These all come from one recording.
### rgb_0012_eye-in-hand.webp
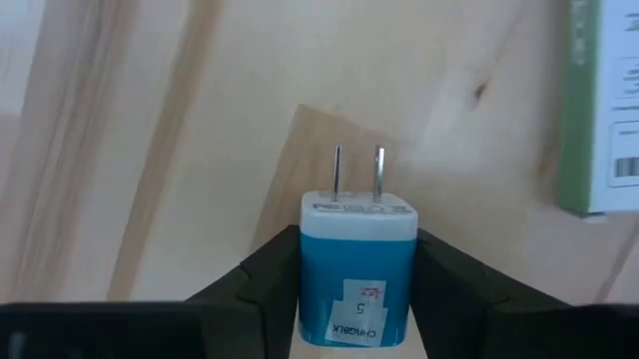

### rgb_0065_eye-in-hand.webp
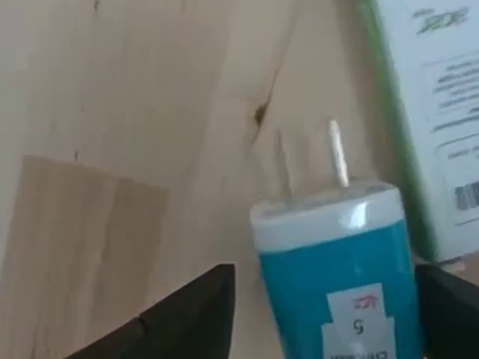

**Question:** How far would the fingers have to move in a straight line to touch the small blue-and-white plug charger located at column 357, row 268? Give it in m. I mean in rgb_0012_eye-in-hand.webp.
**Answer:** 0.025

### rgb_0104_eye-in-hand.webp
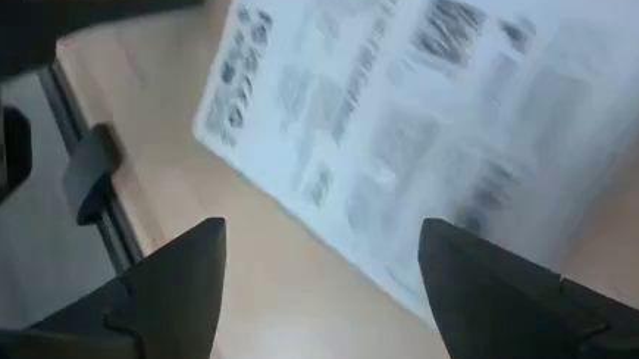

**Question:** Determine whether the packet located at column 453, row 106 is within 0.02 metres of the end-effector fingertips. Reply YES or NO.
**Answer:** NO.

